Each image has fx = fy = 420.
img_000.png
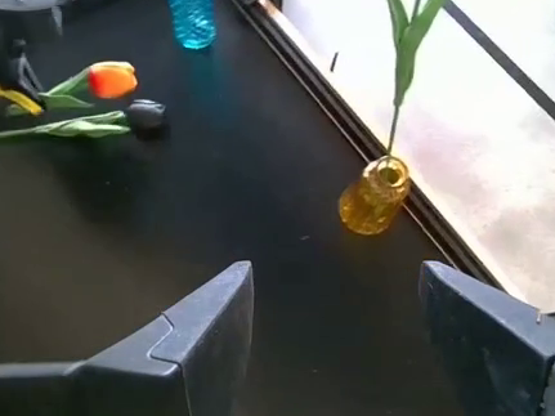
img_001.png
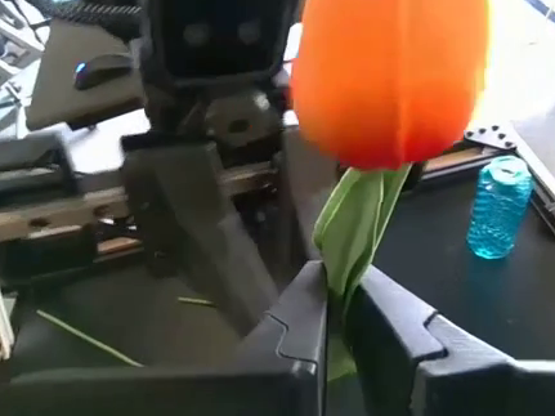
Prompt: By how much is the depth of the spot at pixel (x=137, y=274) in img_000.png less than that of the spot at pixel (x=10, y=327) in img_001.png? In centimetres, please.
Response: 12.2 cm

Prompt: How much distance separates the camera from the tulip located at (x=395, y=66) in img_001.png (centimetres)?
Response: 6.9 cm

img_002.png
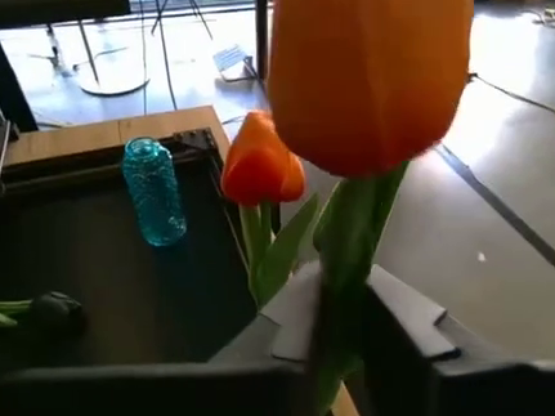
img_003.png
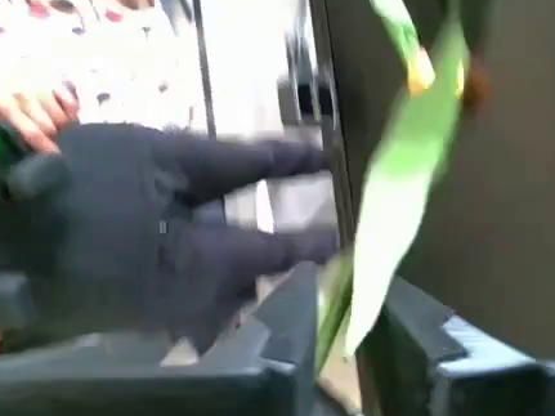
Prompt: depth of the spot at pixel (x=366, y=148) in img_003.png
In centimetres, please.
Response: 36.9 cm

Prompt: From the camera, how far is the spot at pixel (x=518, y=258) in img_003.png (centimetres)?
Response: 27.6 cm

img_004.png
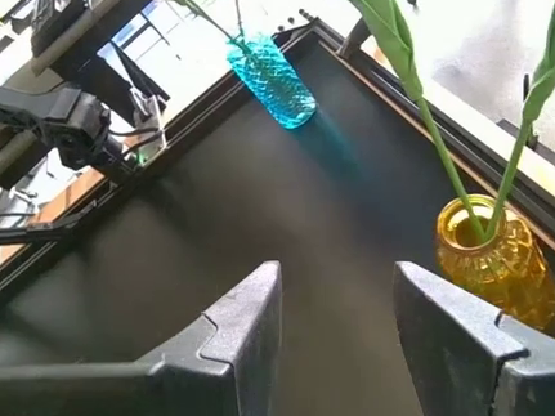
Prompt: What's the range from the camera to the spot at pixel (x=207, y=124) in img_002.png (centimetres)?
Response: 73.4 cm

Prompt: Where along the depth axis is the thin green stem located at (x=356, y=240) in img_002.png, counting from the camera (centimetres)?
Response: 8.7 cm

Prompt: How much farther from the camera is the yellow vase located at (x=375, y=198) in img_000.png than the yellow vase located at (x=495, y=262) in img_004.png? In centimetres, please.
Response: 21.4 cm

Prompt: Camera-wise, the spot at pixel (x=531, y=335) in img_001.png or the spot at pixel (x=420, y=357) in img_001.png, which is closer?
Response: The spot at pixel (x=420, y=357) in img_001.png

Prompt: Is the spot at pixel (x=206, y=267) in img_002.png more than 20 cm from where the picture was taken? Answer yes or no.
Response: Yes

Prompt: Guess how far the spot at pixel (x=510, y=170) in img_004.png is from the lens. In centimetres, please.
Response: 18.1 cm

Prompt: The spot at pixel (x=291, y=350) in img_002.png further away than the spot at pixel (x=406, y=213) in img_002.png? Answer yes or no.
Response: No

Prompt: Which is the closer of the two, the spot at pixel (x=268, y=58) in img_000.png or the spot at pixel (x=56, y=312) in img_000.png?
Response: The spot at pixel (x=56, y=312) in img_000.png

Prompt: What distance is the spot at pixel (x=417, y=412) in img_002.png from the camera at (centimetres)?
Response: 6.4 cm

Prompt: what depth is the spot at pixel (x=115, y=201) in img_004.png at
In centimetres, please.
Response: 68.2 cm

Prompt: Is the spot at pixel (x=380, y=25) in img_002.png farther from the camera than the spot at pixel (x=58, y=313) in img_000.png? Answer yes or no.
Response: No

